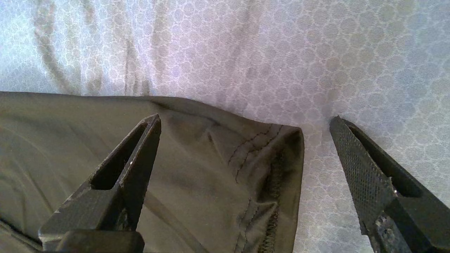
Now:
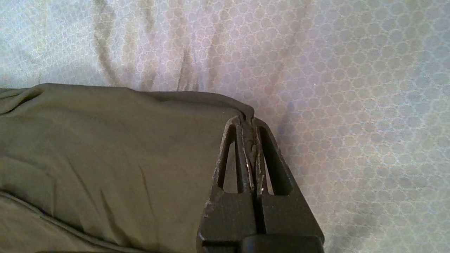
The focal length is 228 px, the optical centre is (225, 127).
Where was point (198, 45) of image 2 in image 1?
[140, 34]
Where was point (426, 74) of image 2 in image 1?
[425, 44]
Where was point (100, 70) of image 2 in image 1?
[46, 72]
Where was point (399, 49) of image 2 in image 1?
[386, 12]
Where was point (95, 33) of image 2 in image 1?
[35, 30]
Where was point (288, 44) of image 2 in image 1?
[241, 20]
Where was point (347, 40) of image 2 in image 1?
[316, 8]
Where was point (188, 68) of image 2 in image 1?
[134, 62]
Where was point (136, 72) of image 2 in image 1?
[82, 72]
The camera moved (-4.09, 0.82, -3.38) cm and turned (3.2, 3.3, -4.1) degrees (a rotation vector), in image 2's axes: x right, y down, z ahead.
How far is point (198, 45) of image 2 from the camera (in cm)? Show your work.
Same point in image 1: (140, 34)
Lens distortion: small
Corrected for the turn = (140, 34) rotated by (-3.2, -3.3, 4.1) degrees = (133, 40)
Shift in x = 133 − 198 = -65 px
Pixels from centre = 133 − 225 = -92 px
Depth = (focal length × move right − pixels from centre × move ahead) / shift = (228 × (-4.09) − (-92) × (-3.38)) / (-65) = (-932.52 − 310.96) / (-65) = -1243.48 / (-65) = 19.1 cm
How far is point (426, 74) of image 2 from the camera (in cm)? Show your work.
Same point in image 1: (425, 44)
Lens distortion: small
Corrected for the turn = (425, 44) rotated by (-3.2, -3.3, 4.1) degrees = (404, 75)
Shift in x = 404 − 426 = -22 px
Pixels from centre = 404 − 225 = 179 px
Depth = (focal length × move right − pixels from centre × move ahead) / shift = (228 × (-4.09) − 179 × (-3.38)) / (-22) = (-932.52 − (-605.02)) / (-22) = -327.5 / (-22) = 14.9 cm
